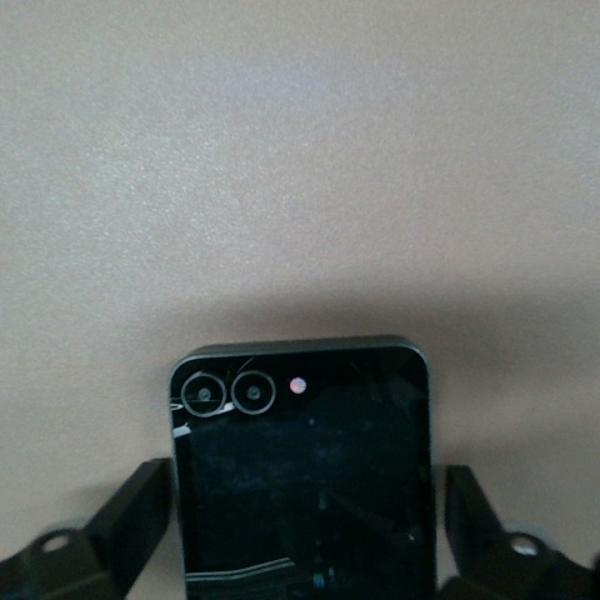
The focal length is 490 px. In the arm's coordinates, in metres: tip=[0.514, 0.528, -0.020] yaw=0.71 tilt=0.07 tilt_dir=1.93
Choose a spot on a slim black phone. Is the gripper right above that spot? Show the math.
Slim black phone: at (303, 449)
Spot straight below the gripper: (311, 478)
Gap right in the image ≈ 0.000 m
Gap up in the image ≈ 0.021 m
Image right, in the arm's axes = (cos(yaw), sin(yaw)) = (cos(0.71), sin(0.71)) = (0.758, 0.652)
Image up, in the arm's axes = (-sin(yaw), cos(yaw)) = (-0.652, 0.758)
Move = gap right * image right + gap up * image up = 0.000 * (0.758, 0.652) + 0.021 * (-0.652, 0.758) = (-0.014, 0.016) m
Target = tip + move = (0.514, 0.528) + (-0.014, 0.016) = (0.500, 0.544) m
Distance to move = sqrt((-0.014)^2 + 0.016^2) = 0.021 m
Lined up (within 0.02 m)? 0.021 >= 0.02, so no
